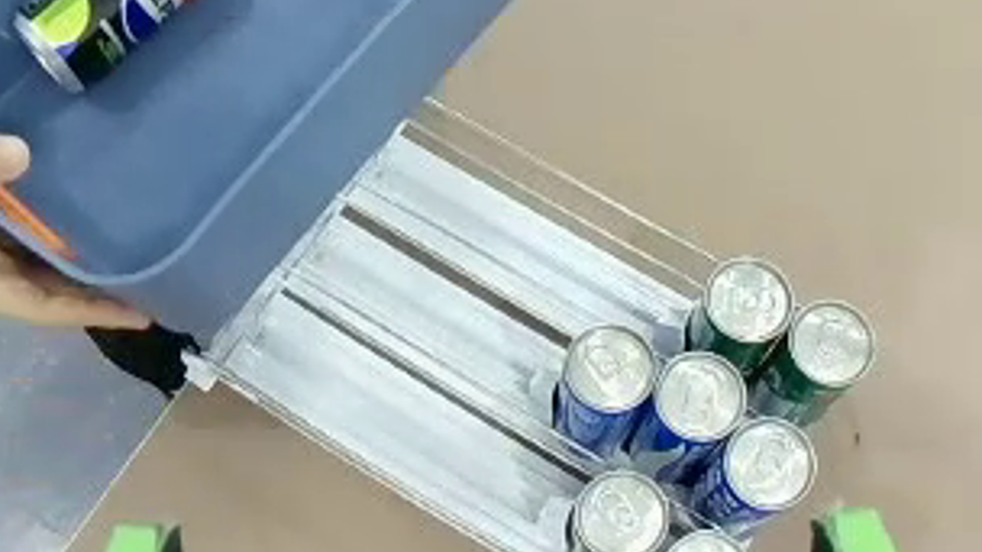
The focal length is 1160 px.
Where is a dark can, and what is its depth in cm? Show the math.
Location: (831, 347)
Opposite edges: (782, 345), (849, 386)
Size in pixels = sqrt((849 - 782)^2 + (386 - 345)^2) = 79 px
Actual size ≈ 4.5 cm
Depth = focal length * actual size / size in pixels = 1160 * 4.5 / 79 = 66.1 cm
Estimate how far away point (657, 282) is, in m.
0.80
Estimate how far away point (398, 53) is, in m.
0.52
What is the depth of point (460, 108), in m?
0.86
